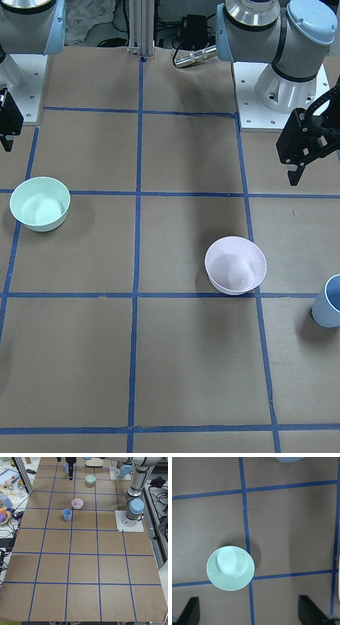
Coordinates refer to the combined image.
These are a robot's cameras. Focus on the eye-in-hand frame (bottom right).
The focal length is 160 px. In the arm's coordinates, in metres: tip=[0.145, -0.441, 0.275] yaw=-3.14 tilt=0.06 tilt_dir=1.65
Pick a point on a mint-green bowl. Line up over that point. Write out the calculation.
Mint-green bowl: pixel (230, 567)
Spot straight below the gripper: (240, 547)
Error right in the image ≈ -0.027 m
Error up in the image ≈ -0.065 m
Image right, in the arm's axes = (cos(yaw), sin(yaw)) = (cos(-3.14), sin(-3.14)) = (-1.000, -0.002)
Image up, in the arm's axes = (-sin(yaw), cos(yaw)) = (0.002, -1.000)
Move = error right * image right + error up * image up = -0.027 * (-1.000, -0.002) + (-0.065) * (0.002, -1.000) = (0.027, 0.065) m
Target = tip + move = (0.145, -0.441) + (0.027, 0.065) = (0.172, -0.376) m
Length of the move = sqrt(0.027^2 + 0.065^2) = 0.070 m
Already lined up (within 0.02 m)? 0.070 >= 0.02, so no
